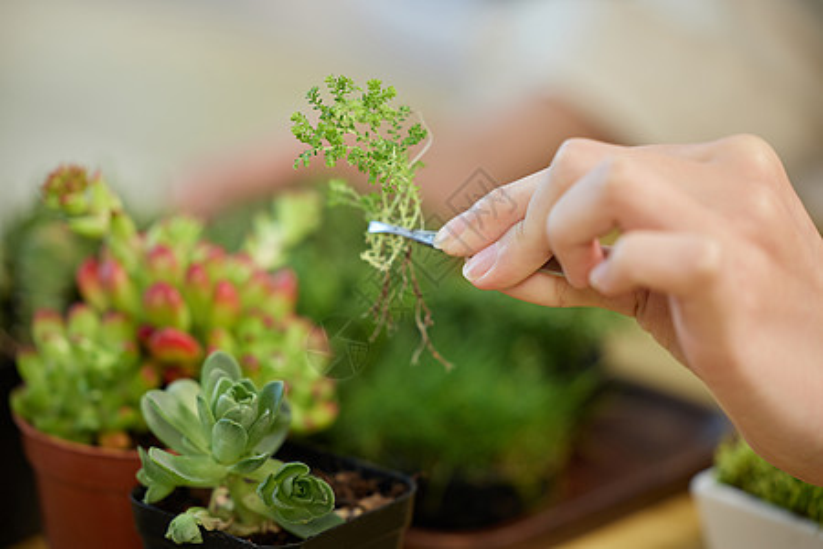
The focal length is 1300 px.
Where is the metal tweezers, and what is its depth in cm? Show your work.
Pixel: (430, 236)
Endpoints: (370, 224), (562, 269)
Span in the image = sqrt((562 - 370)**2 + (269 - 224)**2) = 197 px
True span ~ 6.0 cm
Distance from the camera = focal length * true span / span in the image = 1300 * 6.0 / 197 = 39.6 cm
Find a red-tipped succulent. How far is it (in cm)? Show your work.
Pixel: (185, 299)
Endpoints: (42, 189), (331, 383)
Span in the image = sqrt((331 - 42)**2 + (383 - 189)**2) = 348 px
True span ~ 12.6 cm
Distance from the camera = focal length * true span / span in the image = 1300 * 12.6 / 348 = 47.1 cm
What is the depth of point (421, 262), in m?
0.419
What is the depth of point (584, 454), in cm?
65.4
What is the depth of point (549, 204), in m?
0.369
